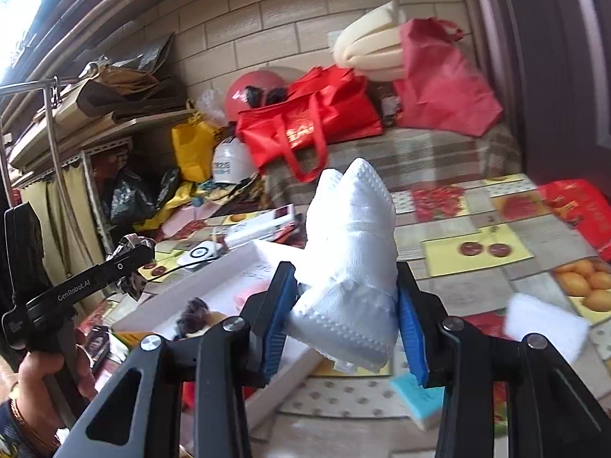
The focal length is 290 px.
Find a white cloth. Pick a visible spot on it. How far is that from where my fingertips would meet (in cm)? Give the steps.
Where the fingertips would meet: pixel (346, 273), depth ~ 12.9 cm
White cloth: pixel (345, 311), depth ~ 9.3 cm
Ahead = object depth - fingertip depth = 9.3 - 12.9 = -3.6 cm
Right of the fingertips ~ -0.1 cm
Down from the fingertips ~ 0.4 cm
Distance = sqrt(ahead**2 + right**2 + down**2) = sqrt((-3.6)**2 + (-0.1)**2 + 0.4**2) = 3.6 cm
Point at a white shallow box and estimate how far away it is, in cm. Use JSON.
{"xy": [253, 262], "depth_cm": 48.4}
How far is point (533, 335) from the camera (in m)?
0.066
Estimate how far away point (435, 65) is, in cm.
68.1
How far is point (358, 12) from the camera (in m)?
0.945
